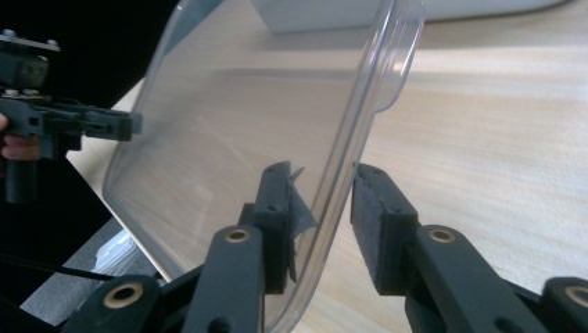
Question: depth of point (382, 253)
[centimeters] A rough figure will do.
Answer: 7 cm

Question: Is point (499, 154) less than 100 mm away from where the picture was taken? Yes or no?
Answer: No

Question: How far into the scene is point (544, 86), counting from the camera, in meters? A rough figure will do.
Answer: 0.16 m

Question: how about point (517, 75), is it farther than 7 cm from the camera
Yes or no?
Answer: Yes

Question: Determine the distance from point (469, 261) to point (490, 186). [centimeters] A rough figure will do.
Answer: 10 cm

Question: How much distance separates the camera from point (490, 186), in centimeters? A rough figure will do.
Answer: 14 cm

